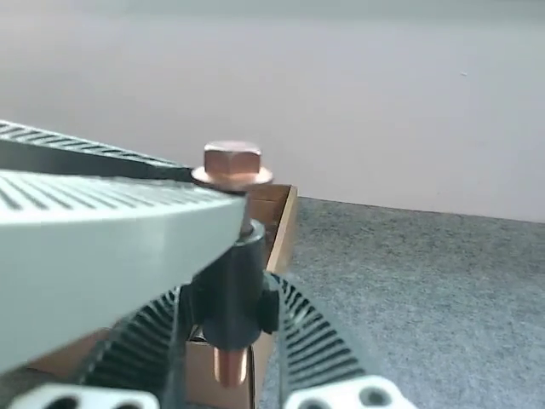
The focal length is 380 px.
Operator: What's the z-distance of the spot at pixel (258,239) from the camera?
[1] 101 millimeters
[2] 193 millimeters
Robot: 1
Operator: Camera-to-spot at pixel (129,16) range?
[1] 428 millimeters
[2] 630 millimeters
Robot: 1
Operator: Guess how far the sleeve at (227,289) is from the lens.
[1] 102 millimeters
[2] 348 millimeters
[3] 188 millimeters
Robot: 1
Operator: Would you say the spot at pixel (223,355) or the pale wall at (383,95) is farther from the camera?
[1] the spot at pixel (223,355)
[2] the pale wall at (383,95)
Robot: 2
